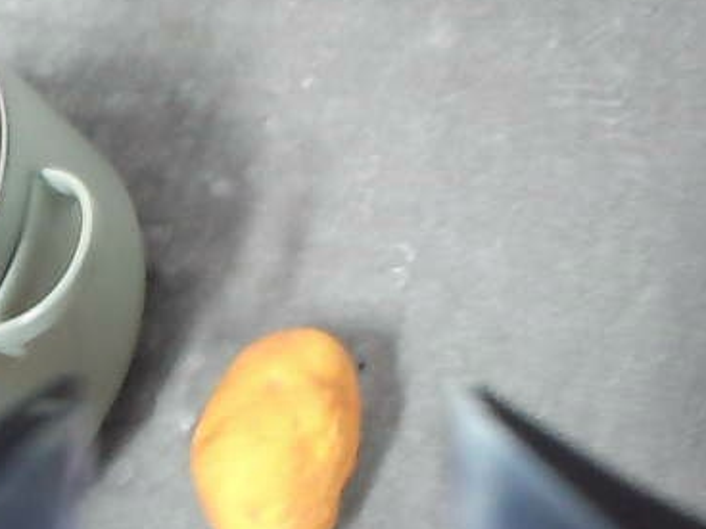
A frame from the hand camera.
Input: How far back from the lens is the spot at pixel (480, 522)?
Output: Around 11.9 cm.
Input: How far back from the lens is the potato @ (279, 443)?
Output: Around 32.8 cm.
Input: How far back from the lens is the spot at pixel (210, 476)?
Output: Around 33.5 cm.
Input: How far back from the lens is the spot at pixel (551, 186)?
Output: Around 40.3 cm.
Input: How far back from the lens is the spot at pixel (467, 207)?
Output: Around 41.1 cm.
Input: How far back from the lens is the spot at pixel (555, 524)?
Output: Around 9.5 cm.
